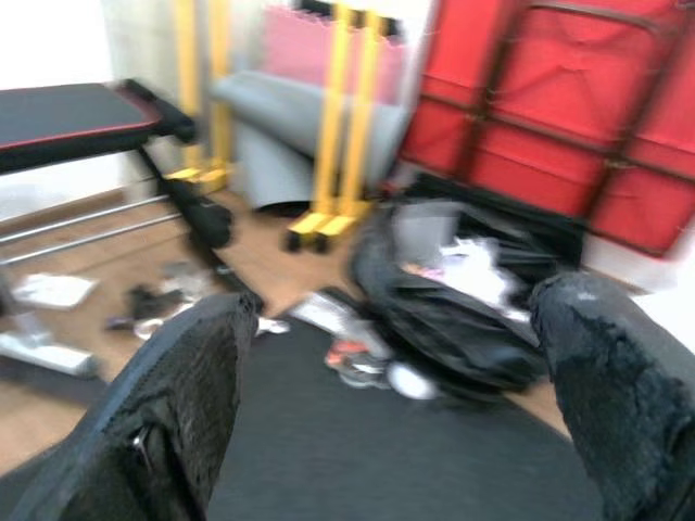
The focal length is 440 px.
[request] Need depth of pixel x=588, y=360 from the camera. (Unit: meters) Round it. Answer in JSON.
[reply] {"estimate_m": 0.08}
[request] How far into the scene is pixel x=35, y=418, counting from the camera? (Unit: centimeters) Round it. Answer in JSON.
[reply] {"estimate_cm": 79}
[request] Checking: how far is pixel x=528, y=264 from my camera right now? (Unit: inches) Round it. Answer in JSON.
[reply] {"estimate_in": 38}
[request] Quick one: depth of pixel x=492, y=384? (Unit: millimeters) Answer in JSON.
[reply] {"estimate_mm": 846}
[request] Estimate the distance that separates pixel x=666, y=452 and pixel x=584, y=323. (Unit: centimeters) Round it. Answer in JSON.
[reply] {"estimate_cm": 2}
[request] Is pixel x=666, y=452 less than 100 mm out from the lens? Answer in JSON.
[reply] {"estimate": true}
